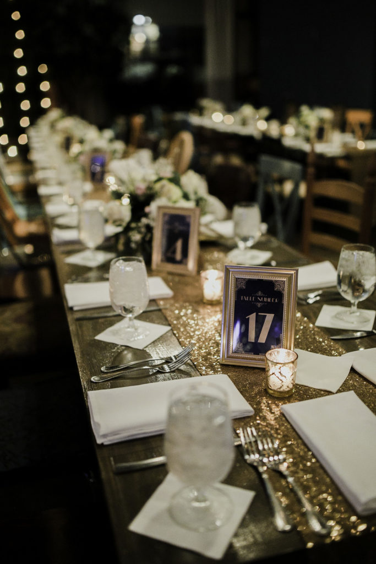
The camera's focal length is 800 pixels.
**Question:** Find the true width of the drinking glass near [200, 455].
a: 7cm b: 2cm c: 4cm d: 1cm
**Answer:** a: 7cm

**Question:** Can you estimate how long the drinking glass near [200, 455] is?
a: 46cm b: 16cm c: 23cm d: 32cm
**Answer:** b: 16cm

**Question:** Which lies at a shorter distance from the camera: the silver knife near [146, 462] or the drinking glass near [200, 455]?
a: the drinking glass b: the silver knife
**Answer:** a: the drinking glass

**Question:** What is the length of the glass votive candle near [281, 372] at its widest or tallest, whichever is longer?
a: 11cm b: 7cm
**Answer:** b: 7cm

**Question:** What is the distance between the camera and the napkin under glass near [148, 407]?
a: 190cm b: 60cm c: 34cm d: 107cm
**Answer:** d: 107cm

